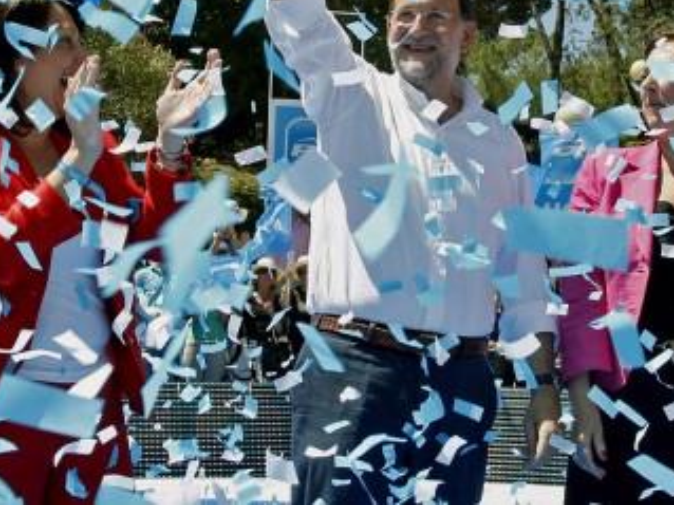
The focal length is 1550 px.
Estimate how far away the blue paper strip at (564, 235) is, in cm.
324.2
